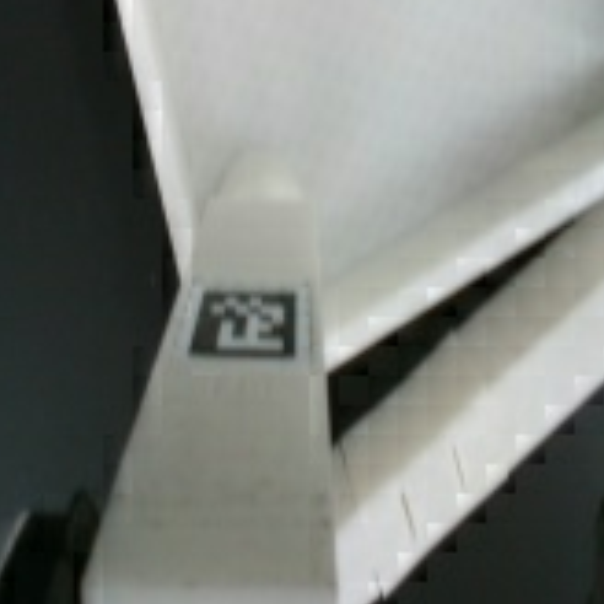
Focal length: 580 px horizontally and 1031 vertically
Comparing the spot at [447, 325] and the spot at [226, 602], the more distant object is the spot at [447, 325].
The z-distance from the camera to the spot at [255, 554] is 3.1 inches.
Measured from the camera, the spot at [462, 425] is 7.8 inches away.
